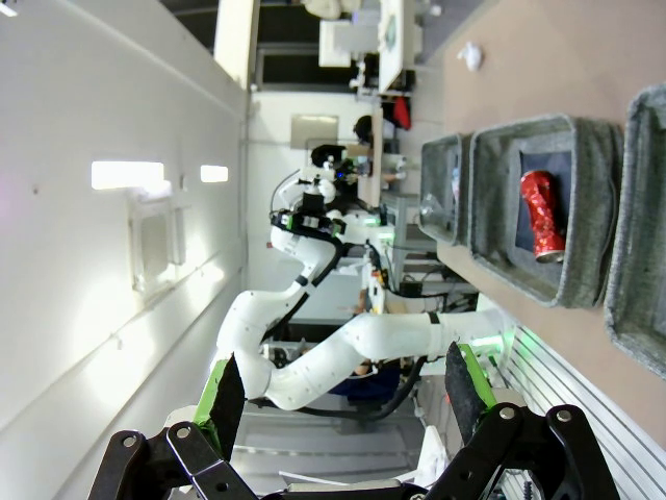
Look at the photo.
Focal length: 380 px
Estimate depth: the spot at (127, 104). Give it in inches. 88 in
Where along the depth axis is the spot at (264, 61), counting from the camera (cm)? 566 cm
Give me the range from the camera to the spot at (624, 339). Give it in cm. 25 cm
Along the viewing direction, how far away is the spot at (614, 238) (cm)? 34 cm
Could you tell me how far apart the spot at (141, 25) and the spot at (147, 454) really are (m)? 3.06 m
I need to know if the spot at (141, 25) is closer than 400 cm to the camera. yes
